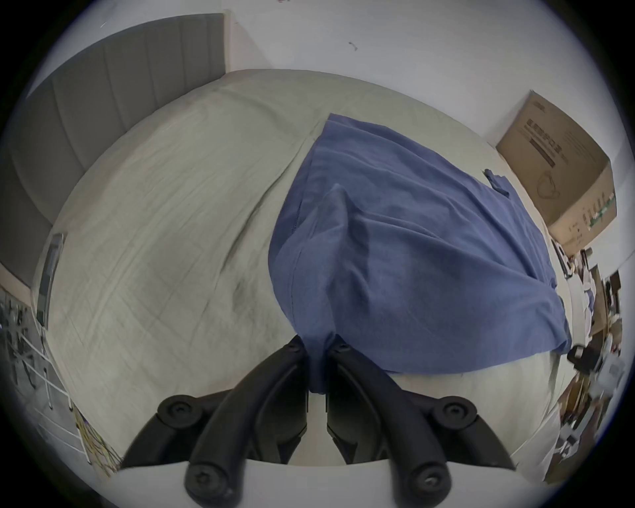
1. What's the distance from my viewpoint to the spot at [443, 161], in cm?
25.1 cm
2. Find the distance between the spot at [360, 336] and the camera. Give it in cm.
12.4 cm
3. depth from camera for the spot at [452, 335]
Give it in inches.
5.2 in
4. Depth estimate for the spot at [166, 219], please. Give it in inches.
5.9 in
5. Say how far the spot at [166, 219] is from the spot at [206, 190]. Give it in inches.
2.1 in
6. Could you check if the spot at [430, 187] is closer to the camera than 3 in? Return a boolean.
false
